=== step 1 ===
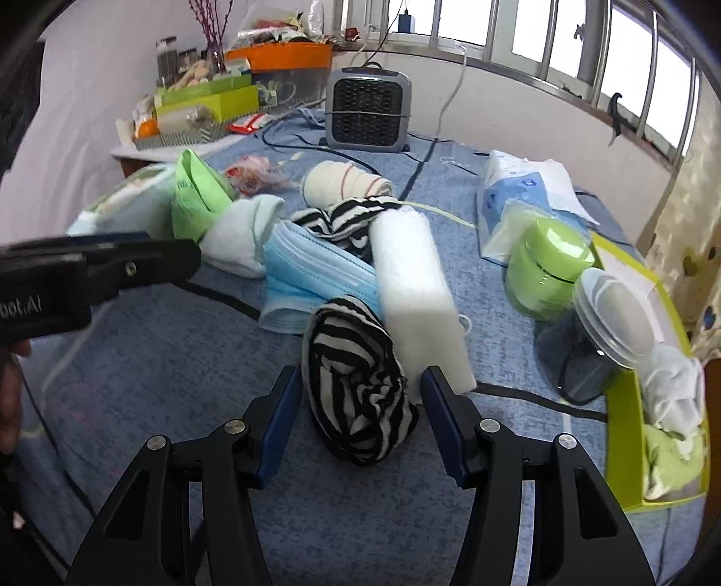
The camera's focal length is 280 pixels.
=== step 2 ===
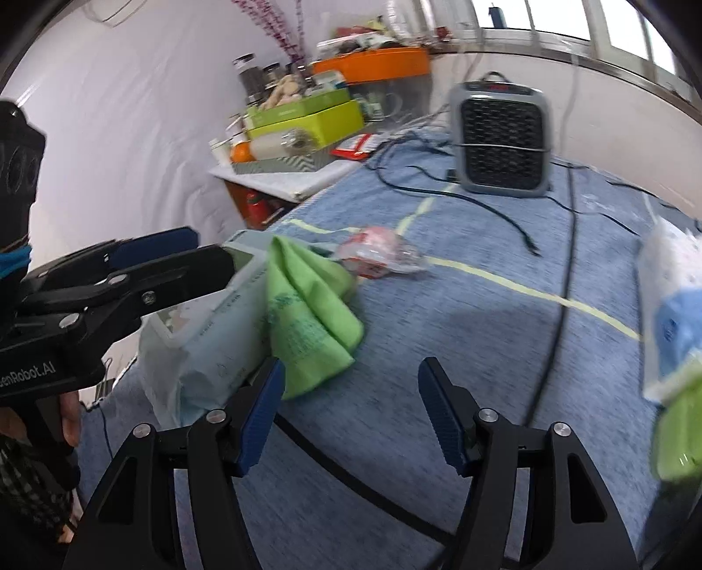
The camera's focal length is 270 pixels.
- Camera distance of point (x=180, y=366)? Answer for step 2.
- Estimated at 5.2 in.
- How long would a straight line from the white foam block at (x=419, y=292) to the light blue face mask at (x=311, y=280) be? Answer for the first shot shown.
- Roughly 2.1 in in a straight line.
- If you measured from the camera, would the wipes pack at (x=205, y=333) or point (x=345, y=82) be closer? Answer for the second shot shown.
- The closer one is the wipes pack at (x=205, y=333).
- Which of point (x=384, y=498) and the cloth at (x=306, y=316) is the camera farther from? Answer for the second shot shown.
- The cloth at (x=306, y=316), by depth.
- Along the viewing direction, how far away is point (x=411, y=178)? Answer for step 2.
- Its depth is about 12.3 in.
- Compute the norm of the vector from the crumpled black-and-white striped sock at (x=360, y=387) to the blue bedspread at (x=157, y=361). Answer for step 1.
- I'd say 4.6 in.
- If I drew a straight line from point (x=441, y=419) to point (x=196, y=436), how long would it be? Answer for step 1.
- Around 4.3 in.
